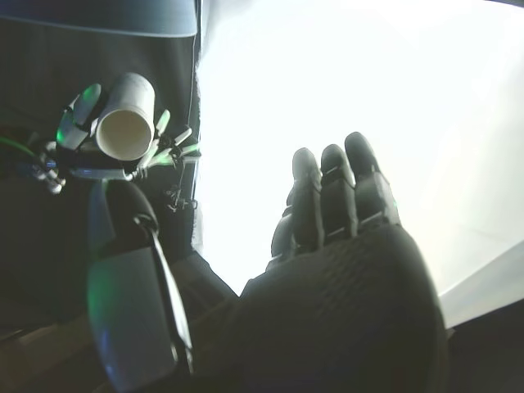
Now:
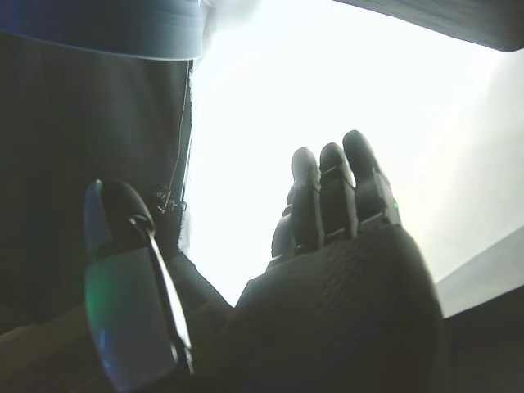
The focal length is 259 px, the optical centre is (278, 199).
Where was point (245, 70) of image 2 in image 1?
[251, 60]
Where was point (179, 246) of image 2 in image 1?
[193, 244]
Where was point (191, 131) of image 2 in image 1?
[199, 127]
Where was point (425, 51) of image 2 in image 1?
[449, 20]
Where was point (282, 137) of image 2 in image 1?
[292, 128]
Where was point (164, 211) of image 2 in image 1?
[175, 210]
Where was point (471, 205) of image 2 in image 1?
[506, 192]
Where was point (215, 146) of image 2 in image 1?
[224, 142]
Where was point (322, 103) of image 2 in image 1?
[334, 88]
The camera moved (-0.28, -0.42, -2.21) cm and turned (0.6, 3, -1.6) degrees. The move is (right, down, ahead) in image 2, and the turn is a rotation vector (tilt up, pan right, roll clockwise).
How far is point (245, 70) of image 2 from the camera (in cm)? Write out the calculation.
Match in image 1: (251, 60)
Lens distortion: small
Corrected for the turn = (251, 60) rotated by (-0.6, -3, 1.6) degrees = (241, 62)
Disparity in y = 62 - 70 = -8 px, too small to triangulate
Depth by eye ≈ 44.1 cm
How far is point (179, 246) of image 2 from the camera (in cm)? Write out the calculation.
Match in image 1: (193, 244)
Lens distortion: small
Corrected for the turn = (193, 244) rotated by (-0.6, -3, 1.6) degrees = (176, 245)
Disparity in x = 176 - 179 = -3 px, too small to triangulate
Depth by eye ≈ 92.4 cm
